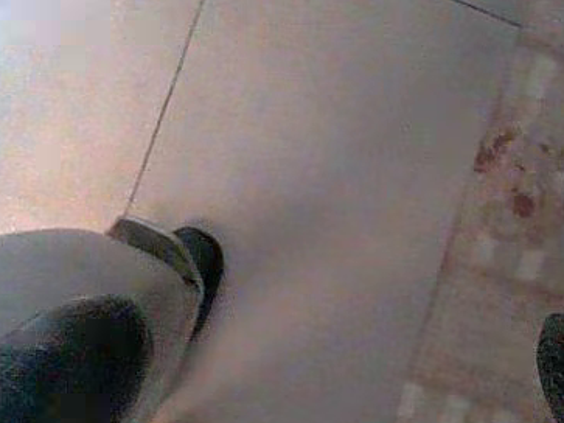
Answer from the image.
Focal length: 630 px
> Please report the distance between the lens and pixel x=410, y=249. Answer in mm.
roughly 597 mm
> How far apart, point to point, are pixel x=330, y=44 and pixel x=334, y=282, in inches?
roughly 8.7 in
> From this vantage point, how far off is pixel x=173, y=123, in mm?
roughly 592 mm
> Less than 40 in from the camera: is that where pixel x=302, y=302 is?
yes
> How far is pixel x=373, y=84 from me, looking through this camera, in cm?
roughly 59.4 cm
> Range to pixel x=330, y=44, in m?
roughly 0.593 m
